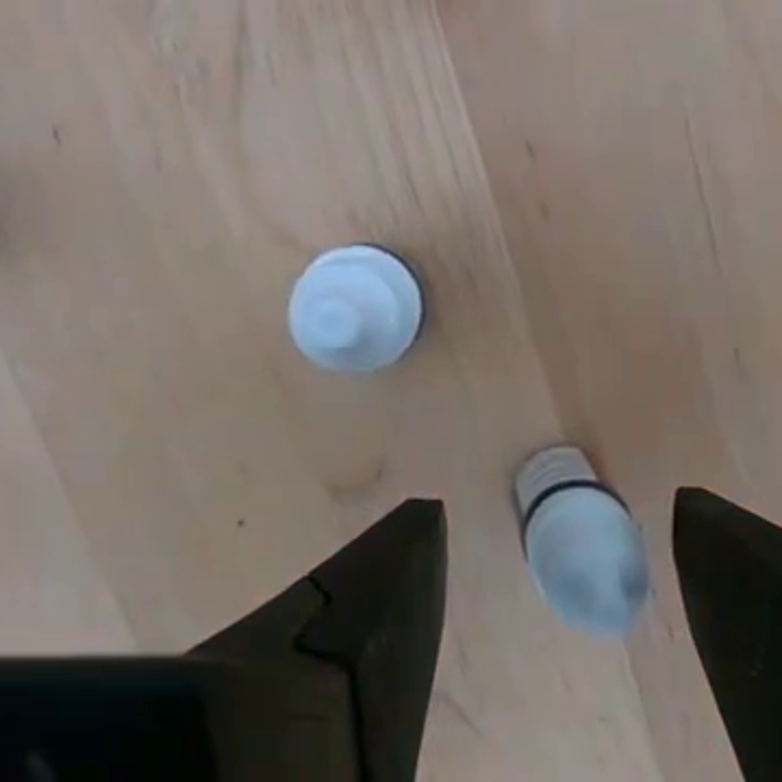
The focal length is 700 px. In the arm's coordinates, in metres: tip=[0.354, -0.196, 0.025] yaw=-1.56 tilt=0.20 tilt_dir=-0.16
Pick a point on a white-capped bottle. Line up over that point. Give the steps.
White-capped bottle: at (578, 546)
Going straight down, the gripper lands at: (562, 515)
Gap right in the picture ≈ 0.001 m
Gap up in the picture ≈ 0.000 m
Picture right, in the arm's axes = (cos(yaw), sin(yaw)) = (cos(-1.56), sin(-1.56)) = (0.011, -1.000)
Picture up, in the arm's axes = (-sin(yaw), cos(yaw)) = (1.000, 0.011)
Move = gap right · picture right + gap up · picture up = 0.001 · (0.011, -1.000) + 0.000 · (1.000, 0.011) = (0.000, -0.001) m
Goal = tip + move = (0.354, -0.196) + (0.000, -0.001) = (0.354, -0.197) m
Length of the move = √(0.000² + (-0.001)²) = 0.001 m
Lined up before moving (within 0.02 m)? 0.001 < 0.02, so yes
